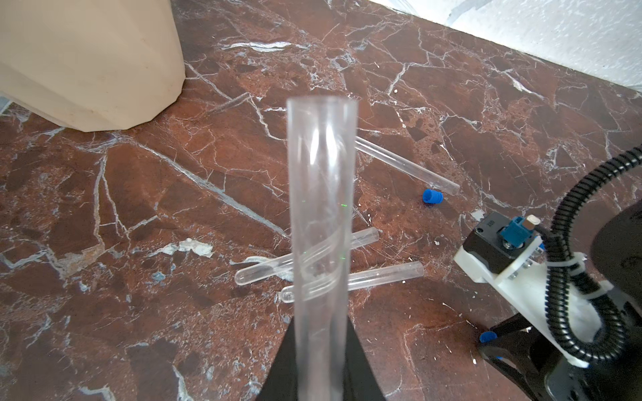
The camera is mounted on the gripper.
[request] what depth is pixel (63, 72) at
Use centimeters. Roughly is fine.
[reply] 17 cm
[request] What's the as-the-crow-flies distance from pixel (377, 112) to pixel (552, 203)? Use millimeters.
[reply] 284 mm
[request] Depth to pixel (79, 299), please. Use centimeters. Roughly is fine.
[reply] 19 cm
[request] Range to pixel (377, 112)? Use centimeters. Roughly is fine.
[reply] 32 cm
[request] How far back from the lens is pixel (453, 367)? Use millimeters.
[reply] 223 mm
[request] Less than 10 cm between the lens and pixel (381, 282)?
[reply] no
